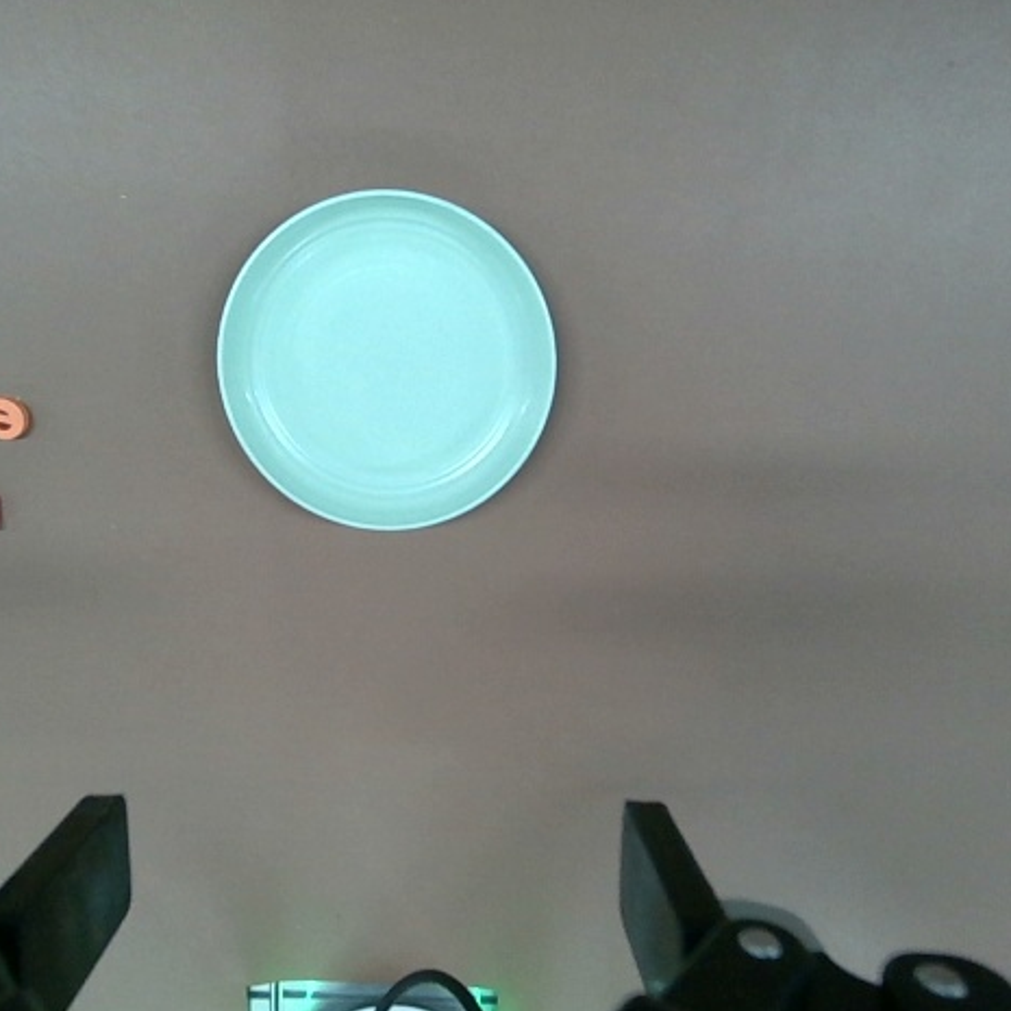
Q: How wide does the blue plate at (385, 327) measure in millimeters?
A: 197 mm
